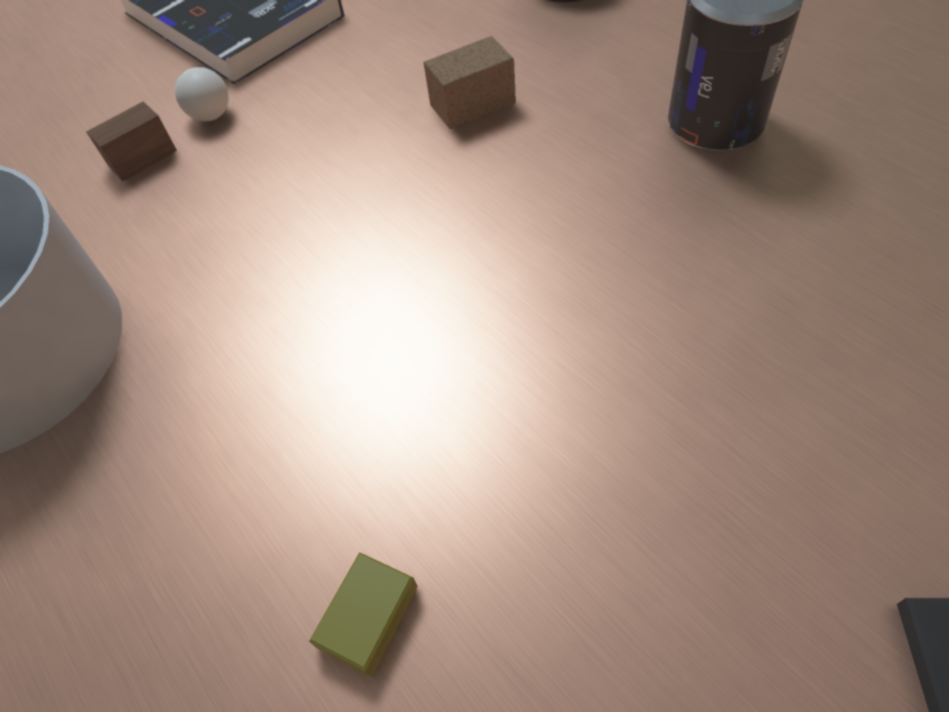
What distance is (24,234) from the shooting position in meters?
0.516

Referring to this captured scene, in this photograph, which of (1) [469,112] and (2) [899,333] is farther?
(1) [469,112]

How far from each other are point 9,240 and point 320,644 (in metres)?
0.382

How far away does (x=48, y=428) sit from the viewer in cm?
46.0

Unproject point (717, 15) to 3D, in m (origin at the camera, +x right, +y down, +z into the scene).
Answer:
(0.157, -0.221, 0.468)

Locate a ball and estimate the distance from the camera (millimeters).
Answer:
(202, 94), 594 millimeters

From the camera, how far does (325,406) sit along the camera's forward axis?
453 millimetres

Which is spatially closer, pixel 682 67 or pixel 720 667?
pixel 720 667

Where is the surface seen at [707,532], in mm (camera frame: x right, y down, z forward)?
(125, 95, 388)

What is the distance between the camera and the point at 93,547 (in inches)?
16.26

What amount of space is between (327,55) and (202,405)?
37.3cm

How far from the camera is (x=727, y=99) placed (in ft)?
1.671

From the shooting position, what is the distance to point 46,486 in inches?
17.24

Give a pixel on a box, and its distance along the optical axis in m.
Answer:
[471,81], 0.567 m

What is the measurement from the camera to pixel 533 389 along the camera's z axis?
17.61 inches

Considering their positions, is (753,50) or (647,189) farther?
(647,189)

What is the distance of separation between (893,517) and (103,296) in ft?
1.633

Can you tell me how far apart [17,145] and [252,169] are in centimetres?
22.5

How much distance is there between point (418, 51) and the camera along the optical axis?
25.90 inches
